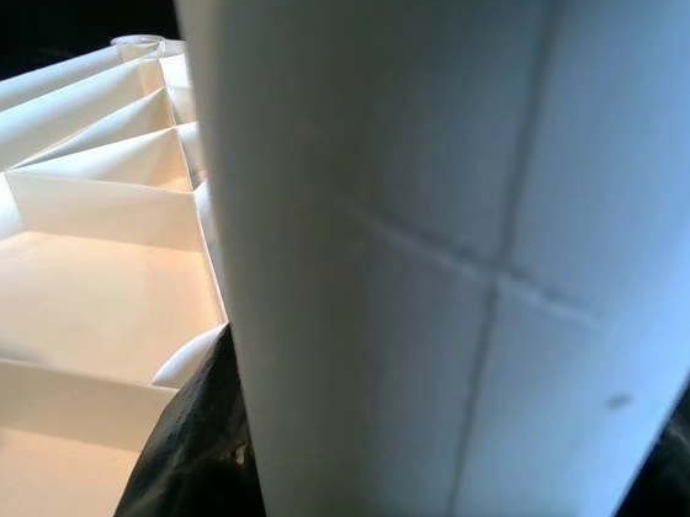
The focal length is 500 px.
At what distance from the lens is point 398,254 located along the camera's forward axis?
48 mm

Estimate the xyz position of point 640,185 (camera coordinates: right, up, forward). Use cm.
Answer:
(2.7, 0.7, 4.5)

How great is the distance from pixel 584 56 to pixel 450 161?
0.045 ft

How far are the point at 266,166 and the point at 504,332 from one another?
2.9 cm

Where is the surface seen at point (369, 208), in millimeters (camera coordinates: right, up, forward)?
(2, 5, 47)

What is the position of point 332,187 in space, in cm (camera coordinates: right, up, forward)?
(-0.1, 0.7, 4.7)

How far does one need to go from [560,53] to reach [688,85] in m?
0.012

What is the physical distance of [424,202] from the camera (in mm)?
46

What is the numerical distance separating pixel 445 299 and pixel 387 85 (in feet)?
0.069

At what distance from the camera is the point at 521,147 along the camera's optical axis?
0.142 feet

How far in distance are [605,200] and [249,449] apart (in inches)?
1.87

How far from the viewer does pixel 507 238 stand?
0.153 feet

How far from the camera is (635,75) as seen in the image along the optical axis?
4.1cm

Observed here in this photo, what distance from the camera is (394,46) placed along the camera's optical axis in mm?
41

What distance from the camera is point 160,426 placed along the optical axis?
0.218ft

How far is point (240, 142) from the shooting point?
0.051m

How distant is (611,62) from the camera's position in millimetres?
41
